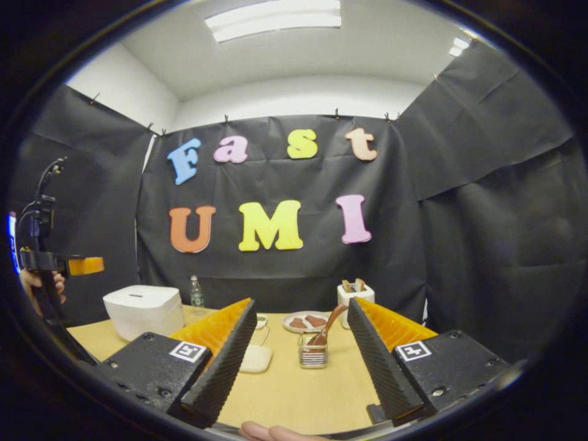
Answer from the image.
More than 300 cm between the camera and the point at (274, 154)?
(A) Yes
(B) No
B
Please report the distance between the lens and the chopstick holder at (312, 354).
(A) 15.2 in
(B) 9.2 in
A
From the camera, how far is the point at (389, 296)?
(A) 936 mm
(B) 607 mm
A
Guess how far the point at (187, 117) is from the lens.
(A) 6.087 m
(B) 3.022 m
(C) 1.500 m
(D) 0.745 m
C
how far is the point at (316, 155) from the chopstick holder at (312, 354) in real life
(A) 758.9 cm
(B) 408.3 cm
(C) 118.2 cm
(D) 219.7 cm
C
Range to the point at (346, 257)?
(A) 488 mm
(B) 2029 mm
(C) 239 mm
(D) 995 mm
D
